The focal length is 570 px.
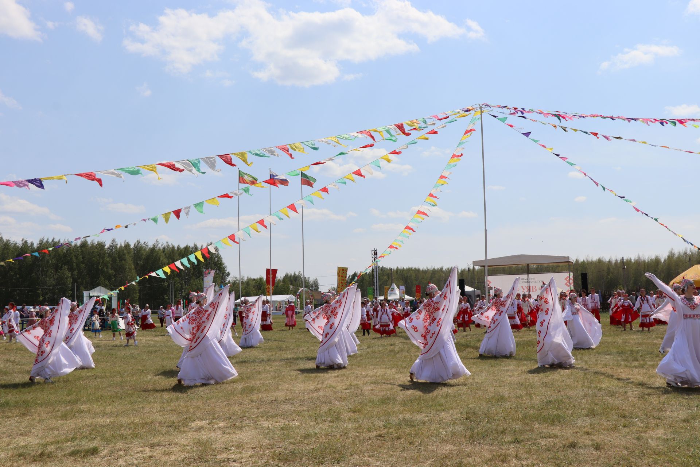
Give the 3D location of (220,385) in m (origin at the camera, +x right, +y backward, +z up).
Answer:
(-2.37, -10.40, -2.78)

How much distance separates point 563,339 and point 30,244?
5504 cm

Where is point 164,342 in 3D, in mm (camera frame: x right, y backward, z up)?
(-7278, -22281, -4250)

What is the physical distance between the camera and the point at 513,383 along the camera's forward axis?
9820 mm

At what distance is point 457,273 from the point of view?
1007 cm

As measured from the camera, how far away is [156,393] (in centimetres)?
985

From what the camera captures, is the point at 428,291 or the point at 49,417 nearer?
the point at 49,417

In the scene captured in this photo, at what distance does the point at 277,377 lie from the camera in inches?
449

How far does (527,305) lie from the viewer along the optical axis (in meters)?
25.3

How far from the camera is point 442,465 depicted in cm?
536

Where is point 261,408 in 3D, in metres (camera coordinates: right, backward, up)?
(-1.28, -8.21, -2.52)

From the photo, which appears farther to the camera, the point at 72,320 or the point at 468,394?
the point at 72,320

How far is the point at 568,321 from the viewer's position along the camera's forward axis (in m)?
15.6

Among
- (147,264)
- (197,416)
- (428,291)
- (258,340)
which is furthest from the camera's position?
(147,264)

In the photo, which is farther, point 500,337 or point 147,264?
point 147,264

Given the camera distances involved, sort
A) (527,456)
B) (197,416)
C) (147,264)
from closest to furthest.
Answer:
(527,456) < (197,416) < (147,264)

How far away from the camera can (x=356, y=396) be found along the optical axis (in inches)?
354

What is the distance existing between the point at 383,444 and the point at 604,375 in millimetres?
6208

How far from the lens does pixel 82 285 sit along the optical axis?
5459cm

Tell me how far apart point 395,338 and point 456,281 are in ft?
38.4

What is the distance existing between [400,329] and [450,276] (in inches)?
692

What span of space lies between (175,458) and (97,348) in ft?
52.0

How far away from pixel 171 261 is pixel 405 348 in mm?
47396
